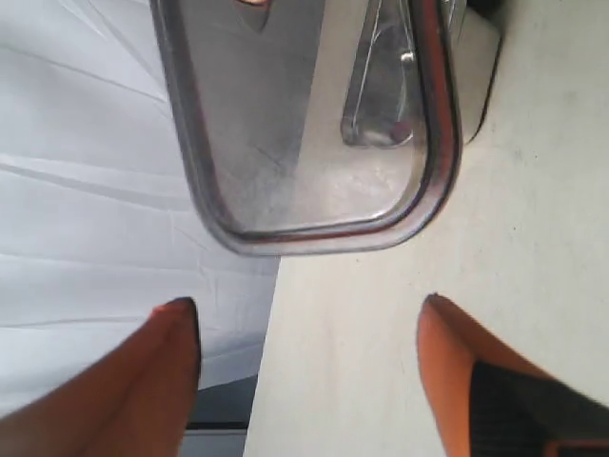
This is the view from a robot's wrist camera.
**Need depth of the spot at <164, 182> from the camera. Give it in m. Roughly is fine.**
It's 0.75 m away.

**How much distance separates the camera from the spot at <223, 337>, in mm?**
Around 812 mm.

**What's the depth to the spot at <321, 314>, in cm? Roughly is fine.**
Roughly 59 cm.

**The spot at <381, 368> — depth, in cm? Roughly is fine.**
46 cm from the camera.

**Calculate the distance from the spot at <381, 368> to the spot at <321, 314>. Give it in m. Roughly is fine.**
Just about 0.14 m.

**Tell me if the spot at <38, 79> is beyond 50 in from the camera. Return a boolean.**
False

